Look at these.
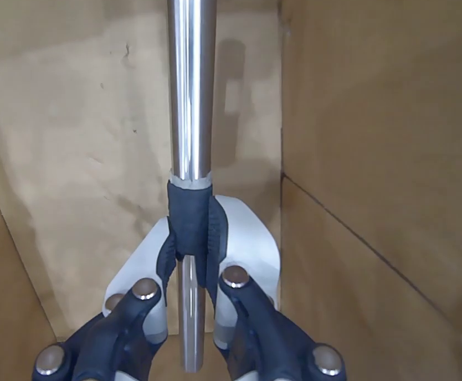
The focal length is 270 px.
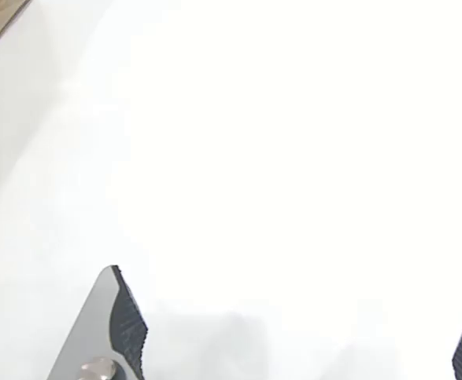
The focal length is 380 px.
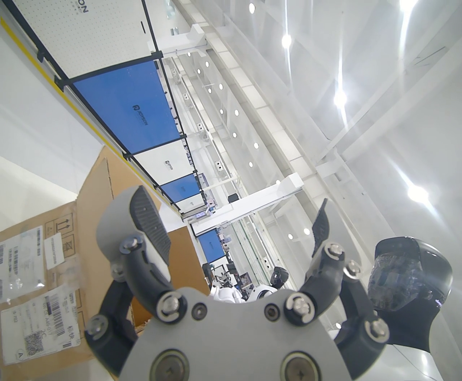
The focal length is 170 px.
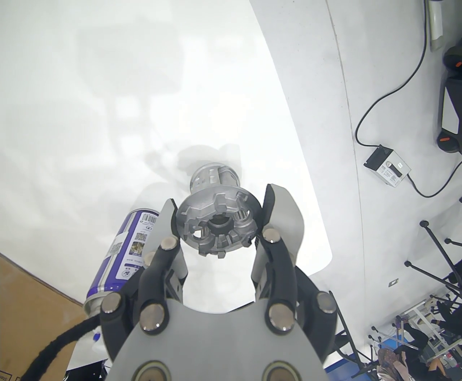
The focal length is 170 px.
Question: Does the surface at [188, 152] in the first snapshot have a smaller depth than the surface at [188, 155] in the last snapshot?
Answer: Yes

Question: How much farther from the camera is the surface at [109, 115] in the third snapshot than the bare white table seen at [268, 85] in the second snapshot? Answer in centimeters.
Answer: 206.8 cm

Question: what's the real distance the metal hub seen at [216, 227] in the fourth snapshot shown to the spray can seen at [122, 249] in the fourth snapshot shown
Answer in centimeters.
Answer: 7.1 cm

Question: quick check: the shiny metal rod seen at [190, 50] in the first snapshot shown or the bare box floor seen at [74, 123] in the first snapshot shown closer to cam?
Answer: The shiny metal rod

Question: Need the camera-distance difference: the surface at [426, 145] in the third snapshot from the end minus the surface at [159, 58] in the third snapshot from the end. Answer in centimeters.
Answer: -4.9 cm

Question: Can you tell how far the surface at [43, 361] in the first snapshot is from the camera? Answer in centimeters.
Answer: 6.1 cm

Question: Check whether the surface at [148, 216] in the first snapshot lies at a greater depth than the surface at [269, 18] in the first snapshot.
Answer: Yes

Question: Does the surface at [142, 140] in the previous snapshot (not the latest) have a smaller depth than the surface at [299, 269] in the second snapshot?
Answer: No

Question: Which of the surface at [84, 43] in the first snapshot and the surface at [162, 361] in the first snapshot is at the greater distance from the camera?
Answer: The surface at [162, 361] in the first snapshot

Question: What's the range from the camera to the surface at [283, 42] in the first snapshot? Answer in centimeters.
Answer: 16.5 cm

